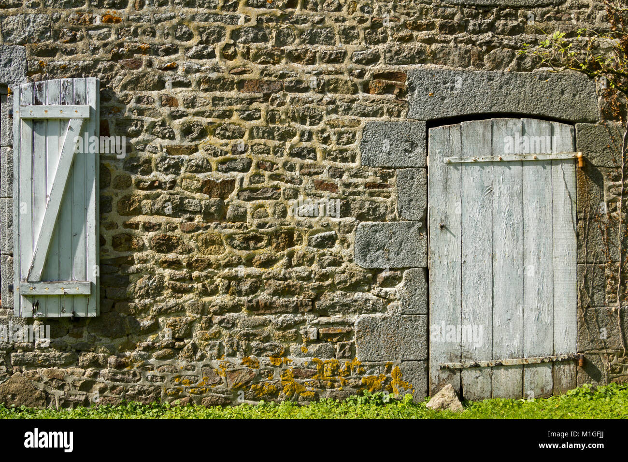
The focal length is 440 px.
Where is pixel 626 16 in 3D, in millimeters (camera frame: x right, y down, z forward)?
(2574, -1765, 3635)

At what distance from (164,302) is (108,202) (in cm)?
91

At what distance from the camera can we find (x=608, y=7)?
3.63 m

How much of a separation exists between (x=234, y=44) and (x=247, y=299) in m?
2.05

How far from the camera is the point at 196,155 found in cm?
353

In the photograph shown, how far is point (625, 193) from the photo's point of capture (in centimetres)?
367

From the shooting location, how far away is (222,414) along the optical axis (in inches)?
133

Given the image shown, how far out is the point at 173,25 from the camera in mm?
3537

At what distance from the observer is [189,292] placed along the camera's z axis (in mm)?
3516

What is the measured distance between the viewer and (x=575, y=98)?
3.63 meters

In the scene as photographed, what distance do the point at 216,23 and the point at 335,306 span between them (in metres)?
2.46

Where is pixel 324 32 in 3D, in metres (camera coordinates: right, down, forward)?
(0.08, -1.61, 3.58)

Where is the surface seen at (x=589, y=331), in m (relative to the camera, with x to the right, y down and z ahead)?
(2.26, 0.83, 3.62)

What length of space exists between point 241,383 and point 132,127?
7.28ft

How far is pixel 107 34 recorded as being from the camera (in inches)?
139

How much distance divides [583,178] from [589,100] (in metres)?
0.65

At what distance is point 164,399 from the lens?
11.5 ft

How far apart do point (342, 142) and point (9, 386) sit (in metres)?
3.26
